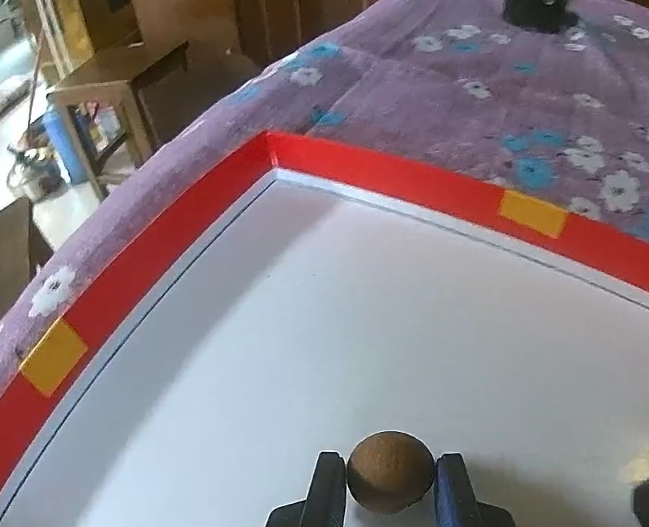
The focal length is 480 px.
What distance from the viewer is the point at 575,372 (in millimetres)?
140

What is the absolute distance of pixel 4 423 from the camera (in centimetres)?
13.3

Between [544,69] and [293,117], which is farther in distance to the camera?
[544,69]

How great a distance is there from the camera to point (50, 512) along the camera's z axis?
0.416 feet

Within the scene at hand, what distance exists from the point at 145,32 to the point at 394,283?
5.293 ft

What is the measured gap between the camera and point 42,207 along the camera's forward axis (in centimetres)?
156.1

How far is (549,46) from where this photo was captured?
346mm

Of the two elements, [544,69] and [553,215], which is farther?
[544,69]

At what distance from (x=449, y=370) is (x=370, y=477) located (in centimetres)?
5.5

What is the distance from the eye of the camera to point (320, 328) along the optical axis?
0.538ft

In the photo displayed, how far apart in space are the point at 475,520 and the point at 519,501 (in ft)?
0.151

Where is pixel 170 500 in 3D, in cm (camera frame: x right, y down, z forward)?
(-4.9, 6.9, 12.7)

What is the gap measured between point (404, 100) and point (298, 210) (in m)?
0.117

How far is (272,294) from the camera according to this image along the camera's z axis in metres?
0.178

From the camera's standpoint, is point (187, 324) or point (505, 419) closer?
point (505, 419)

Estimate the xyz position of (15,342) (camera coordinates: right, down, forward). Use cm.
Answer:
(-13.3, 2.6, 17.1)

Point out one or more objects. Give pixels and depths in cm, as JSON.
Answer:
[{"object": "red-rimmed tray", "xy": [471, 215], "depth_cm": 18.4}, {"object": "small round brown fruit", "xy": [390, 482], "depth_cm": 10.1}]

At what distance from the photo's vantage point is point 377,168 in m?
0.196
